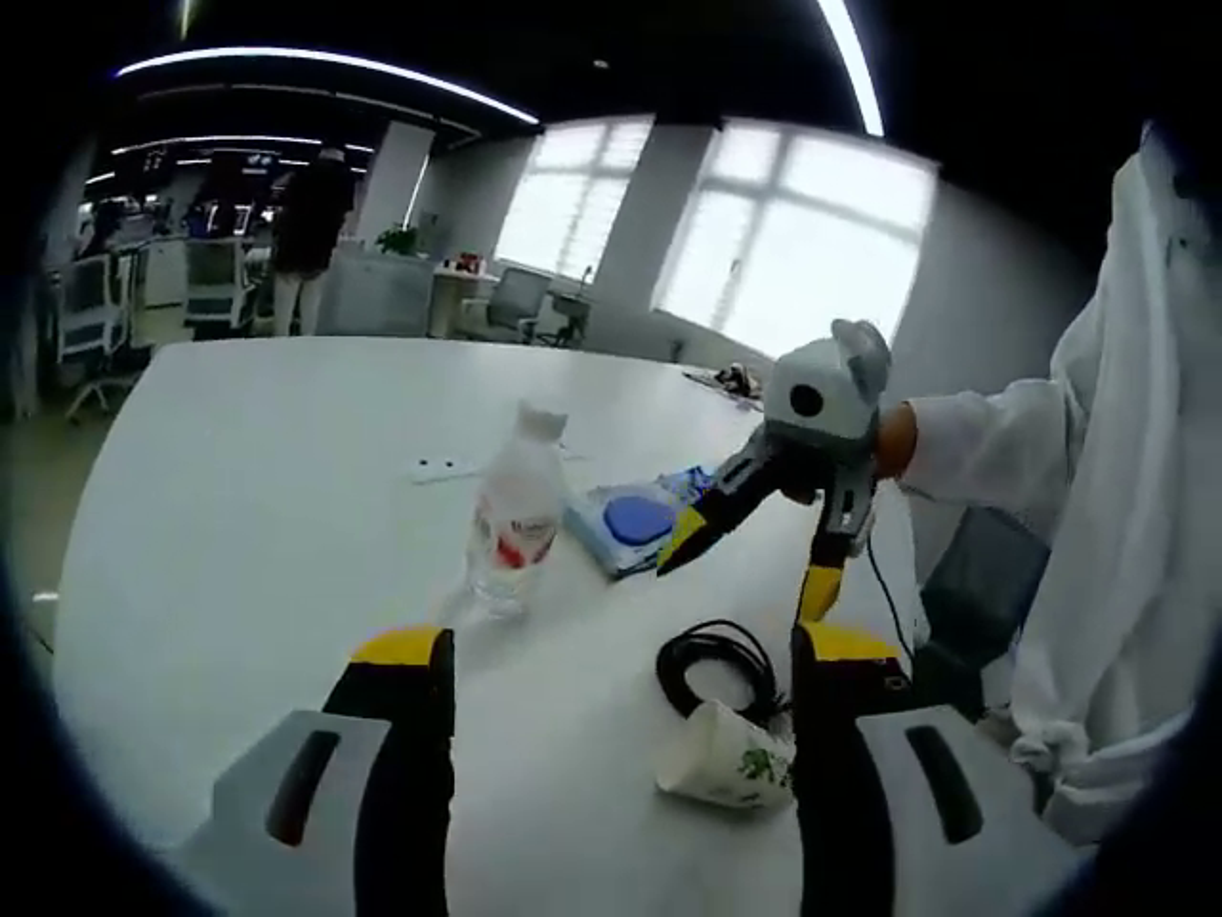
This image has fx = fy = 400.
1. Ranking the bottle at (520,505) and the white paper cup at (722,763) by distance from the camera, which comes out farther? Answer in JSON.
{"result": "bottle"}
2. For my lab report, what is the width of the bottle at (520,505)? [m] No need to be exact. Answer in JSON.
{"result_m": 0.06}
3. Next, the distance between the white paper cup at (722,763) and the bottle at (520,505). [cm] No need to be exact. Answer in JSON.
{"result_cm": 20}
